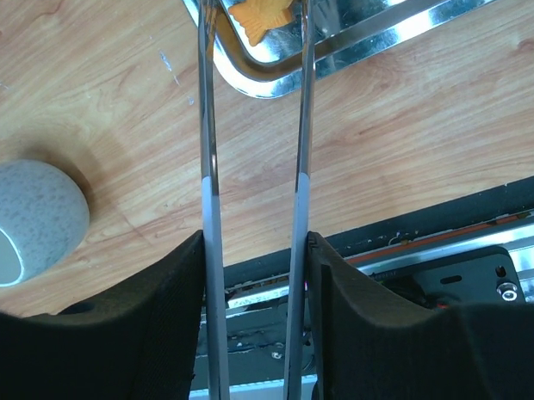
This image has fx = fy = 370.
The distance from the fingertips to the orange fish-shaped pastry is 151 millimetres.
